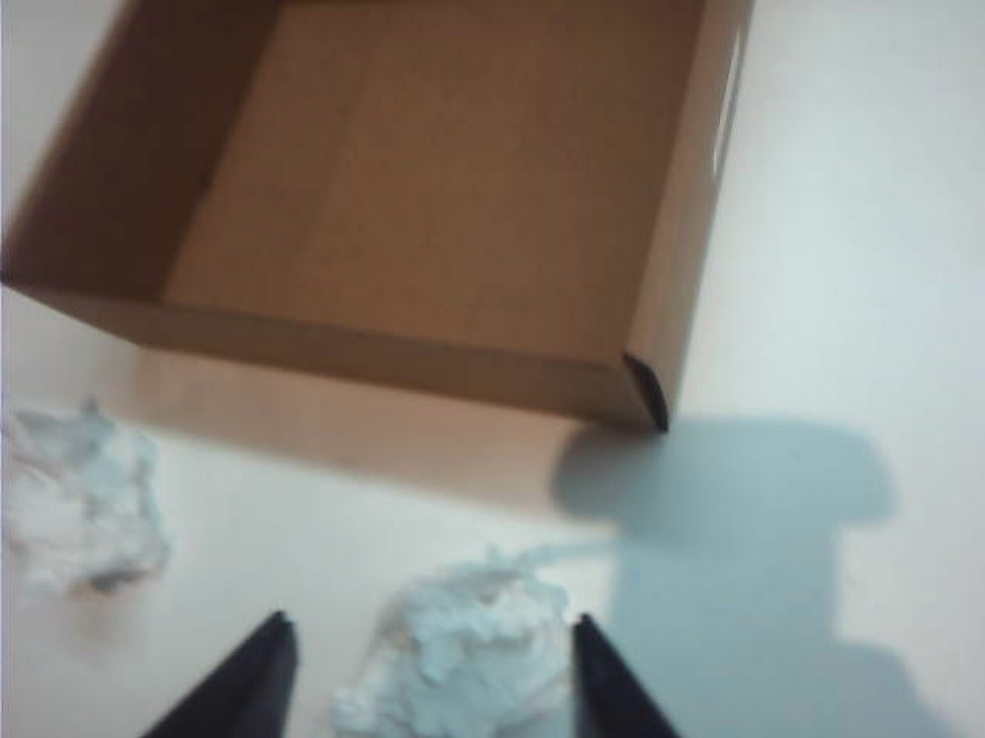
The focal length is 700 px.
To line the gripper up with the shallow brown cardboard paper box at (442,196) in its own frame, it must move 0.004m up.
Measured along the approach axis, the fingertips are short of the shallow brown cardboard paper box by 0.179m.
